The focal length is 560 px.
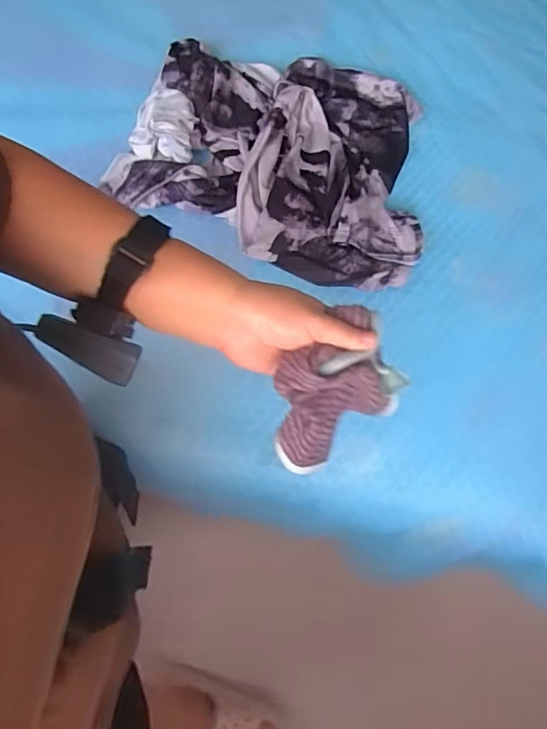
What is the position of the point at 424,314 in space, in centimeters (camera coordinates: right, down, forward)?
(23.3, -8.2, 84.0)

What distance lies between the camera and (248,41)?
106.5 cm

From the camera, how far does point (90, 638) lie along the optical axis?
0.330 meters

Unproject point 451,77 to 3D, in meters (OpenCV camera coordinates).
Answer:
(0.363, -0.578, 1.024)

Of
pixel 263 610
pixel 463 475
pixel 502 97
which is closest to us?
pixel 463 475

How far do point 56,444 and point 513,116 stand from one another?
1.087 metres

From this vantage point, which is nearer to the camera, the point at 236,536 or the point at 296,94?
the point at 296,94

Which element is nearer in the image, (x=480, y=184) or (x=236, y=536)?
(x=480, y=184)

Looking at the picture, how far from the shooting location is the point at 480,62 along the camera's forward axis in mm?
1056

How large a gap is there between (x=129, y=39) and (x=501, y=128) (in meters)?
0.773

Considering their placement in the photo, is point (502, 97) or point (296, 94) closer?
point (296, 94)

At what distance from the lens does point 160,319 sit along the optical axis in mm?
408

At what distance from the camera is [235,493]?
0.854 meters

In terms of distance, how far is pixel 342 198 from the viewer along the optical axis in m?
0.867

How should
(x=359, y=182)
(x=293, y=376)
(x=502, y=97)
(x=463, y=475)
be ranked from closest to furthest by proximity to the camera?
(x=293, y=376) → (x=463, y=475) → (x=359, y=182) → (x=502, y=97)

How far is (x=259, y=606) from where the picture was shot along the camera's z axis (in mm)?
1328

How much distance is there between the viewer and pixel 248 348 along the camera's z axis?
0.423 metres

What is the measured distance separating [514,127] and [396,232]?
410 millimetres

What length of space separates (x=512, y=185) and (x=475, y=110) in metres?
0.186

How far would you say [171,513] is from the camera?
1.325 metres

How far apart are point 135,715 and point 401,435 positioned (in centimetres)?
43.7

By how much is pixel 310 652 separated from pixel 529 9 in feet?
4.987

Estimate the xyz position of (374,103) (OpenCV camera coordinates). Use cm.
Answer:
(19.4, -49.4, 97.6)
